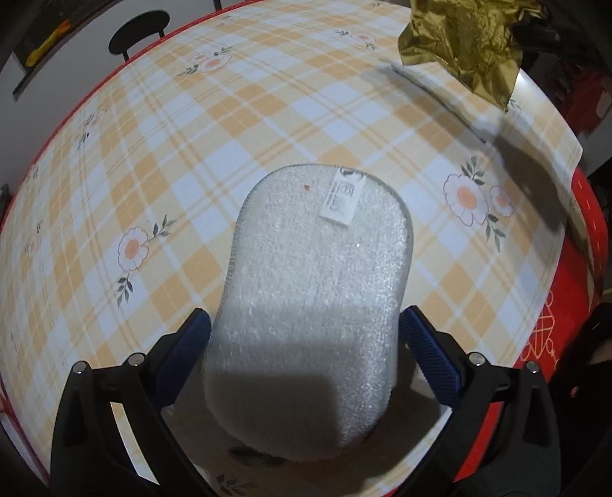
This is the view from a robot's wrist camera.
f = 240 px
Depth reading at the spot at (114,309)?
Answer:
Close to 109 millimeters.
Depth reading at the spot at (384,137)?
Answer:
Close to 140 millimeters.
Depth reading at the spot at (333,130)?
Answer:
Close to 142 millimeters.
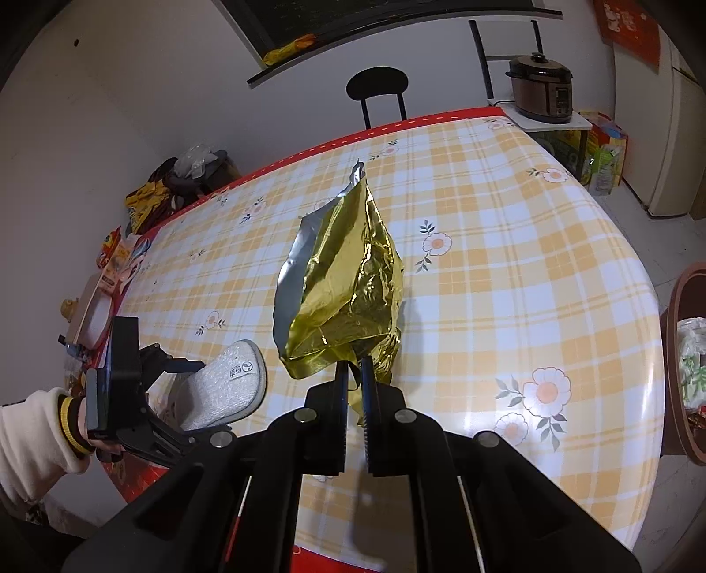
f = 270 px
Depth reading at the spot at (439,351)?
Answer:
Close to 214 millimeters.
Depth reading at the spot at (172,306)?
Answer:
Close to 444 millimeters.
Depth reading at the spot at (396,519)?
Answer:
Close to 152 millimeters.
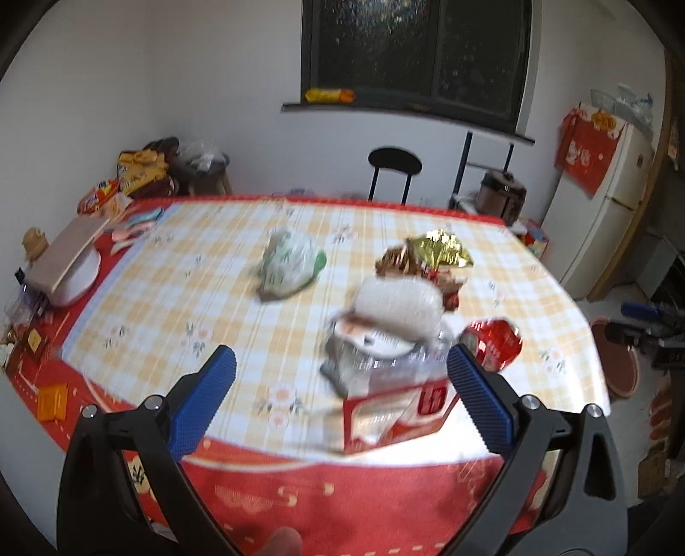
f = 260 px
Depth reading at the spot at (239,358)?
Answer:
Close to 361 millimeters.
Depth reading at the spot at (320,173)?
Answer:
Close to 1408 millimeters.
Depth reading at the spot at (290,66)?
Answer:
Close to 996 millimeters.
